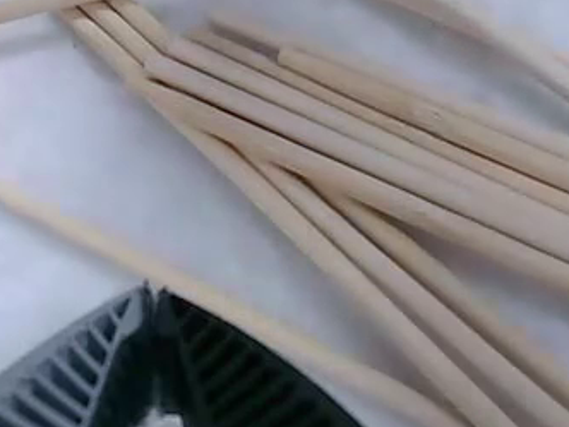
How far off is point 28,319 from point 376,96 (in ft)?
0.303

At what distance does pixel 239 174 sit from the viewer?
0.173 meters

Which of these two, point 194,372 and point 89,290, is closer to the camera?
point 194,372

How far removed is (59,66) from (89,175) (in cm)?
3.4

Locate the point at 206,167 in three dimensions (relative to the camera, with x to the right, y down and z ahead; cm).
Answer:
(-1.8, -1.1, 17.9)

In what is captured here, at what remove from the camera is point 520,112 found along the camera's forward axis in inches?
6.86

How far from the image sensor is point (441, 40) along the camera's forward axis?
18.2cm

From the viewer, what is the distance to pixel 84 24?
0.193 metres

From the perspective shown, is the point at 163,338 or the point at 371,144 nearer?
the point at 163,338

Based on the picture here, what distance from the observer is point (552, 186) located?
6.53 inches

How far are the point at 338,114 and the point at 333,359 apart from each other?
53 millimetres

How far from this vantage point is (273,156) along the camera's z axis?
0.172 metres

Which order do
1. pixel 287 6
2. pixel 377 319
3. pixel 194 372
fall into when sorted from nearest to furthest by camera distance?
pixel 194 372 → pixel 377 319 → pixel 287 6

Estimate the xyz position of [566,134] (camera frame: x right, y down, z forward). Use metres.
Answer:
(0.058, -0.017, 0.169)

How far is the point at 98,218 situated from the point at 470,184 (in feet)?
0.271

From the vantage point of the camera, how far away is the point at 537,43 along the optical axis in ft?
0.585

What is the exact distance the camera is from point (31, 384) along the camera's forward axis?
0.338 ft

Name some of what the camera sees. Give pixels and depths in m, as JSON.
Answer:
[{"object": "chopsticks", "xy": [420, 180], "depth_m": 0.167}]
